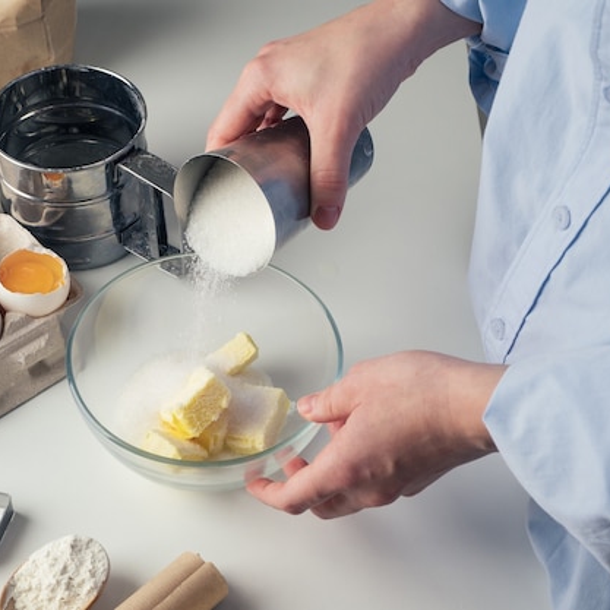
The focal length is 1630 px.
> To pick up the glass mixing bowl, how wide is it across? Reply in plain English.
The glass mixing bowl is roughly 16.5 cm across.
> How wide should I open the fingers to get around the butter cube at (x=196, y=404)? Reply in plain English.
Edge to edge, the butter cube at (x=196, y=404) spans 2.5 cm.
